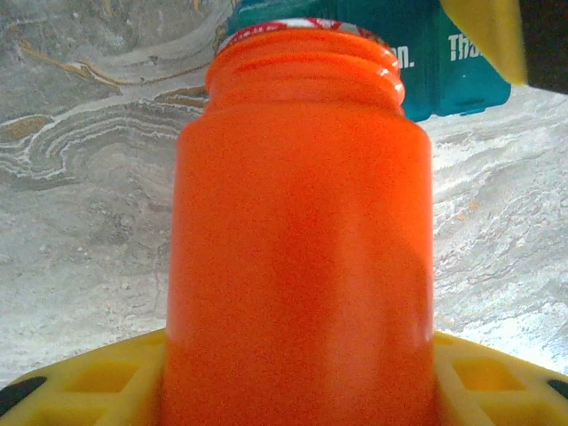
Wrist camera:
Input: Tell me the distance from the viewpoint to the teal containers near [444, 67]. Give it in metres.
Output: Estimated at 0.103 meters.
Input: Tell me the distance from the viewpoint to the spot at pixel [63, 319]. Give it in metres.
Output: Estimated at 0.121 meters.
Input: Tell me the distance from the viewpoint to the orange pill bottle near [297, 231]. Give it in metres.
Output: Estimated at 0.057 meters.
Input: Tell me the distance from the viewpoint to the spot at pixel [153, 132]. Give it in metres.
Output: Estimated at 0.110 meters.
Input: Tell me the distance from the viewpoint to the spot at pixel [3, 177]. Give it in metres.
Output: Estimated at 0.103 meters.
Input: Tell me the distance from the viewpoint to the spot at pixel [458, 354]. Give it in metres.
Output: Estimated at 0.069 meters.
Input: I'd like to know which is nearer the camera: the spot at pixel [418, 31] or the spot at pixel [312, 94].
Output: The spot at pixel [312, 94] is in front.
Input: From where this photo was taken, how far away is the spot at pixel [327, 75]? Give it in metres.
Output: That's 0.064 meters.
